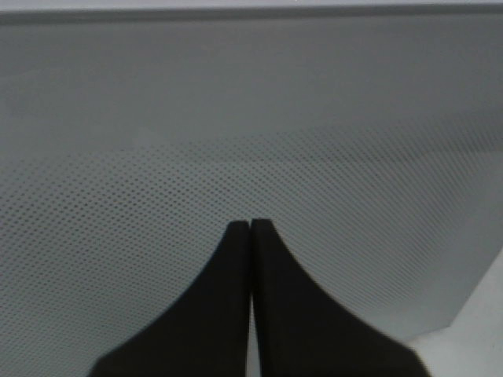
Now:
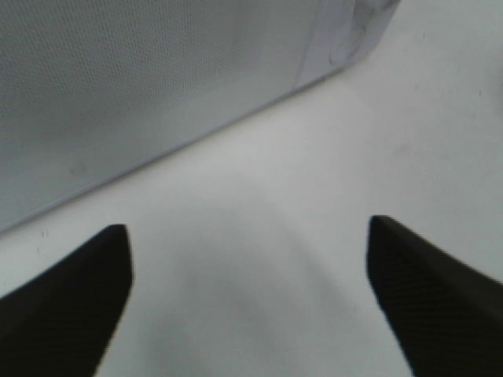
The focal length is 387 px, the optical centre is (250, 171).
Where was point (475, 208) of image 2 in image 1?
out of view
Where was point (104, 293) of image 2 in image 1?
on the gripper
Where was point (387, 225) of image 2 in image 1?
on the gripper
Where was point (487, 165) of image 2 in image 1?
out of view
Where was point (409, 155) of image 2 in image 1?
out of view
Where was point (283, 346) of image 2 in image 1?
out of view
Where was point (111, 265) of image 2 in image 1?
on the gripper
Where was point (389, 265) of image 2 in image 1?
on the gripper
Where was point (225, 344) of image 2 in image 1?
out of view
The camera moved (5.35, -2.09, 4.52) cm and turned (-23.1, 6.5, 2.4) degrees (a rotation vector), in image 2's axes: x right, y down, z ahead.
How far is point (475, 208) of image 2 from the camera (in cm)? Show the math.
Same point in image 1: out of view, so can't triangulate
Depth by eye ≈ 30.4 cm
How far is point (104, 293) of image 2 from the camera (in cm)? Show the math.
Same point in image 1: it moves with the camera, so can't triangulate
Depth by eye ≈ 10.0 cm
